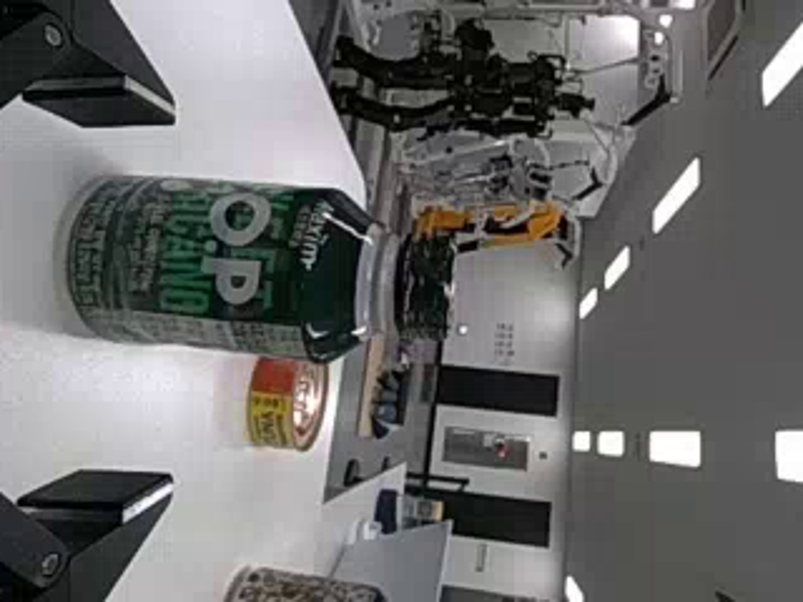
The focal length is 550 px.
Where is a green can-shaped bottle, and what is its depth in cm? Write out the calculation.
Position in the image: (234, 267)
Endpoints: (70, 250), (394, 283)
Size in pixels = sqrt((394 - 70)^2 + (283 - 250)^2) = 326 px
True size: about 11.7 cm
Distance from the camera = focal length * true size / size in pixels = 550 * 11.7 / 326 = 19.7 cm
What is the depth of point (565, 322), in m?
10.61
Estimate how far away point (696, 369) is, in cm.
471.7
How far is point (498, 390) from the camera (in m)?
10.57
